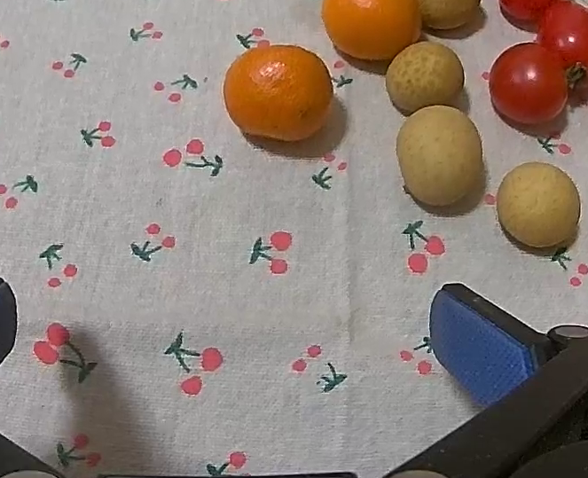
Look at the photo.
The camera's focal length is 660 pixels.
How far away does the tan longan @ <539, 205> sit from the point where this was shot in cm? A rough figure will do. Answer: Around 19 centimetres.
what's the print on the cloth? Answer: pink cherries with green leaves
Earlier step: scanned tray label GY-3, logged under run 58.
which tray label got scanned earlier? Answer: GY-3
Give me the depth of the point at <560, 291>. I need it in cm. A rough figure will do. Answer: 20 centimetres.
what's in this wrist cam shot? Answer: A gripper over a light printed cloth with orange citrus fruits, small round tan items and red tomatoes toward the top and right.
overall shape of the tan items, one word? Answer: Round
